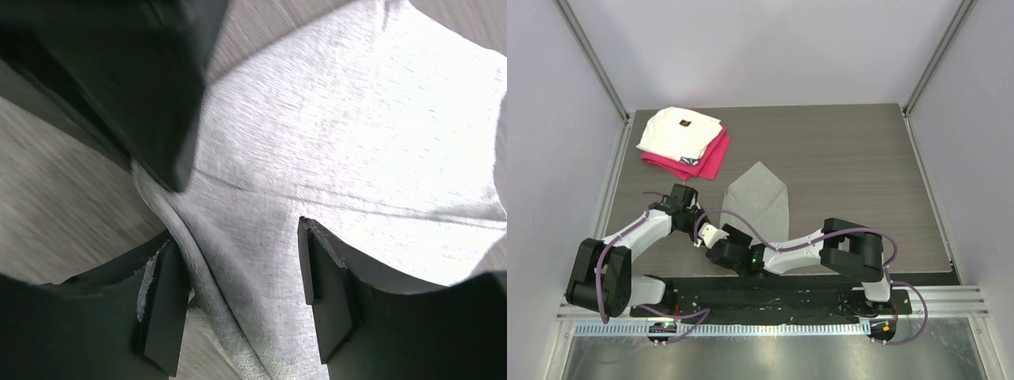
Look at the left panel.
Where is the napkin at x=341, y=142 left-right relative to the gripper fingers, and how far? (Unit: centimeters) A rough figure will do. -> The left/right gap between the gripper fingers and the napkin at x=341, y=142 measures 6 centimeters to the right.
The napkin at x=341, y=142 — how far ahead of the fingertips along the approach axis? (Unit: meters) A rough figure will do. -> The approach depth from the fingertips to the napkin at x=341, y=142 is about 0.07 meters.
